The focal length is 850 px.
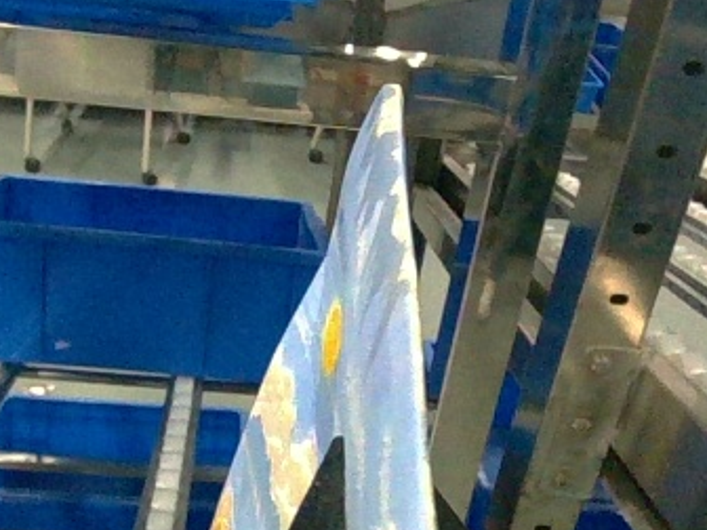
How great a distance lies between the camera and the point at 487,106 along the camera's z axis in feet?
1.47

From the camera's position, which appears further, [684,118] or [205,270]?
[205,270]

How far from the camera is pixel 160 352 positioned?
0.98 m

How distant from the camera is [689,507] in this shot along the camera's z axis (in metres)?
0.50

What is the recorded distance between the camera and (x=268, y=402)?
148 millimetres

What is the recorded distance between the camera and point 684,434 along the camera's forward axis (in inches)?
20.16

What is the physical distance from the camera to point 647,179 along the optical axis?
0.51m

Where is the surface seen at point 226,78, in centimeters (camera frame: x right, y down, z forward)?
(-6.3, -9.2, 41.1)

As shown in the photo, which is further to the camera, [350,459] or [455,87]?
[455,87]

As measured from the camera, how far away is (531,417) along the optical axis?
592 mm

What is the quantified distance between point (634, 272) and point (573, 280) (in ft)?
0.12

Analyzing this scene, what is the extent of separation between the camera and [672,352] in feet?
2.16

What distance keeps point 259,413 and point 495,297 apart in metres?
0.37

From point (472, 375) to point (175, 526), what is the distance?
31.6 centimetres

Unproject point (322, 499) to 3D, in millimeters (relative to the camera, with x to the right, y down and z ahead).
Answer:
(-3, 24, 84)

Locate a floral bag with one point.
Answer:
[381, 358]

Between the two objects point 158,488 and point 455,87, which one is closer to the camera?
point 455,87

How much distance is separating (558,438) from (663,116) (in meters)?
0.23
